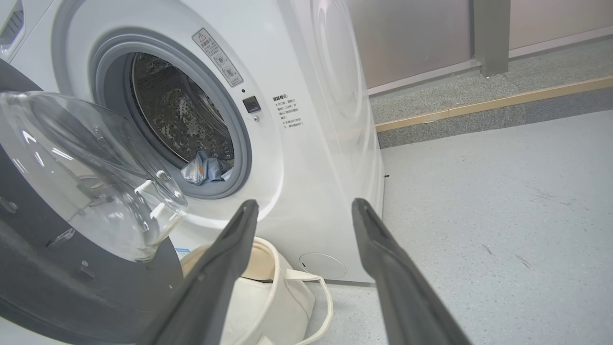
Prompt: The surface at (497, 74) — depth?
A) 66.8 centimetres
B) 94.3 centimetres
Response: B

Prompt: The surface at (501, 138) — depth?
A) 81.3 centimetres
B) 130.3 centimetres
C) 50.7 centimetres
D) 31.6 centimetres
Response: A

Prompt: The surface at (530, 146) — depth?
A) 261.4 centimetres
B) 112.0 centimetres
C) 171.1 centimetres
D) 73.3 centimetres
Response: D

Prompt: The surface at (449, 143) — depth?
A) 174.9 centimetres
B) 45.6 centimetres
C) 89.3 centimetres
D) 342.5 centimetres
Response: C

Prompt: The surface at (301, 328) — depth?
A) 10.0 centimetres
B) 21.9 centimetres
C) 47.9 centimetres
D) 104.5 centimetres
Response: C

